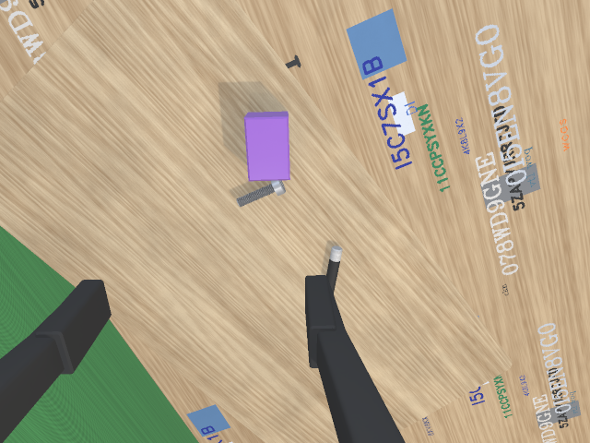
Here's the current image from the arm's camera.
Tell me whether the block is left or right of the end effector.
right
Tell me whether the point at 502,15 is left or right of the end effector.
right
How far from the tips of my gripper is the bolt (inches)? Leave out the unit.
7.6
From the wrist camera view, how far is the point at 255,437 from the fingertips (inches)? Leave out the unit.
14.7
